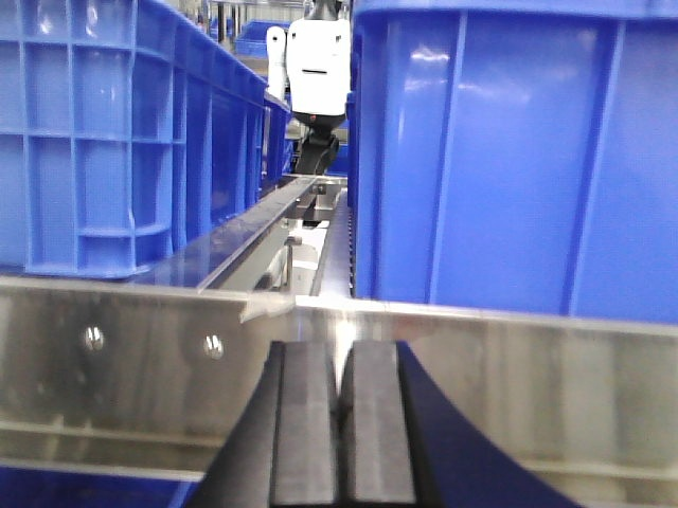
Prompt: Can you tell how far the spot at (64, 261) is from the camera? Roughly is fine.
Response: 28 centimetres.

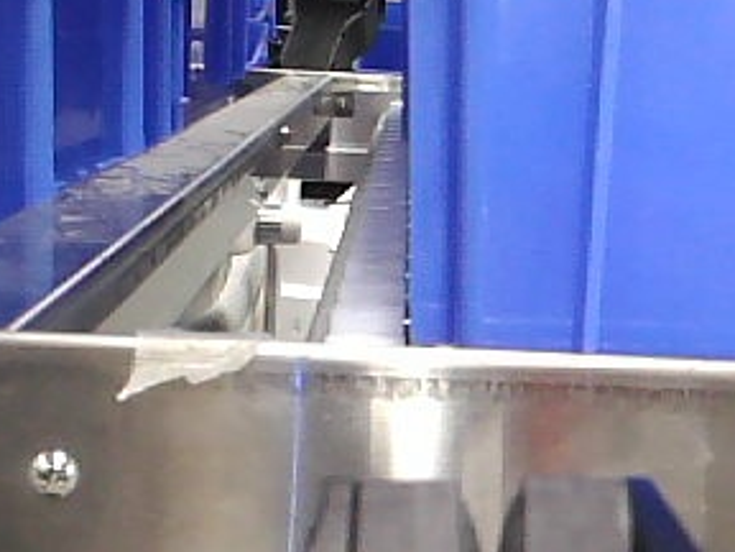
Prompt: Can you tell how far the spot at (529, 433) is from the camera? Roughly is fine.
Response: 25 centimetres.

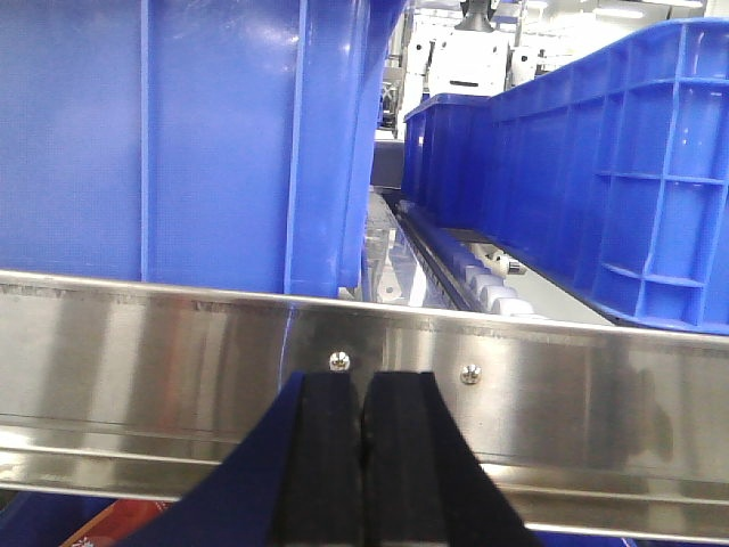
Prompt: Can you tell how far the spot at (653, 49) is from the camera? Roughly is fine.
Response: 31 centimetres.

